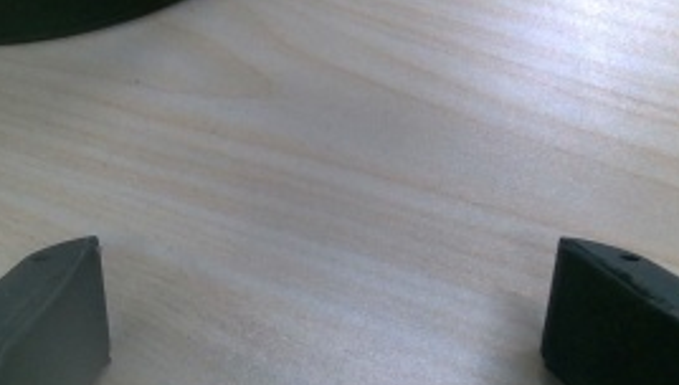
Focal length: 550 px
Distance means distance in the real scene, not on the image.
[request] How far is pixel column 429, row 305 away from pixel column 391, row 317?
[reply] about 9 millimeters
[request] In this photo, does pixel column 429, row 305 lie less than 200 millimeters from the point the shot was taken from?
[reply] yes
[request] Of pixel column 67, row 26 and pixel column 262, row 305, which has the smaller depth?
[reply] pixel column 262, row 305
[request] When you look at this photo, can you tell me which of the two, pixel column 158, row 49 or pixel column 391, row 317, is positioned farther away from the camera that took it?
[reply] pixel column 158, row 49
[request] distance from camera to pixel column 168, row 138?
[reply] about 137 millimeters
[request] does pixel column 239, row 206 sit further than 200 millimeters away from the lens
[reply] no
